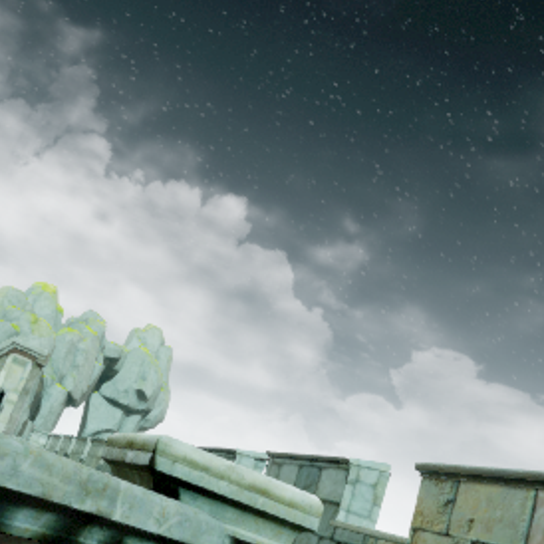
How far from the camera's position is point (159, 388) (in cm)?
5448

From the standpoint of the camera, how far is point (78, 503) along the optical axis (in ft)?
7.25

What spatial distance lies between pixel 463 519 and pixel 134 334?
175ft

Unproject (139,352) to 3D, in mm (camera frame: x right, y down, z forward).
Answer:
(-11795, 7459, 54175)

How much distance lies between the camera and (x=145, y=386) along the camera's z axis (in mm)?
52758

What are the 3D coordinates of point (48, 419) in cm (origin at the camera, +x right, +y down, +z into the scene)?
(-1510, 1021, 4042)

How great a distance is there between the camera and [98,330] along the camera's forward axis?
47735mm

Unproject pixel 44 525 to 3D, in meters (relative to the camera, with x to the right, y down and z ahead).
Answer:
(-0.83, 0.93, 2.16)

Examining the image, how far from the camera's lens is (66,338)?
42.2 meters

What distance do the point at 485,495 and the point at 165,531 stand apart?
4516 mm

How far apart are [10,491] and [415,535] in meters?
5.73

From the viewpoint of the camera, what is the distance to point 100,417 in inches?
2033

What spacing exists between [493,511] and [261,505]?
394 centimetres

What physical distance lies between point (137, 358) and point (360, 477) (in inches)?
1876

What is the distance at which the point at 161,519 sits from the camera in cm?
259

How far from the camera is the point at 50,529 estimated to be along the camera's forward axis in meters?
2.19

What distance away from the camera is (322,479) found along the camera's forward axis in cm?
860
